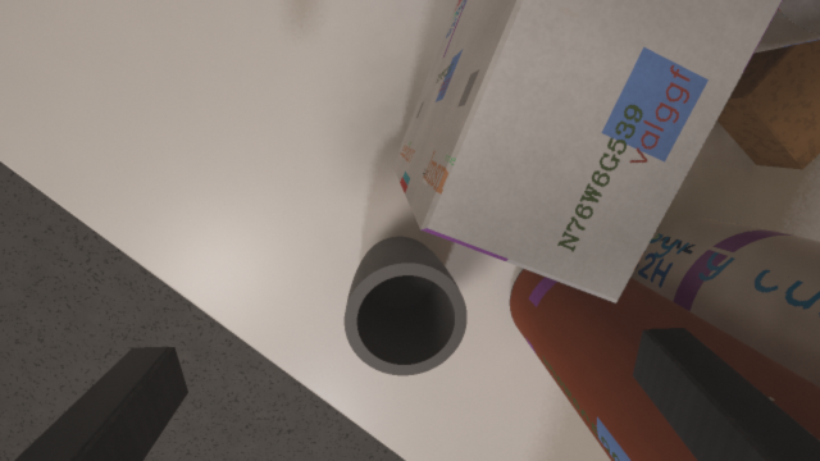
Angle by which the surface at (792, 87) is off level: 0 deg
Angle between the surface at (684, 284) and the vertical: 2 deg
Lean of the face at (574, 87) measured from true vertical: 90 deg
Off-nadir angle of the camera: 15 deg
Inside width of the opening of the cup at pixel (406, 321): 36 mm
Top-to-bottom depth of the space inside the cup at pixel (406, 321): 44 mm
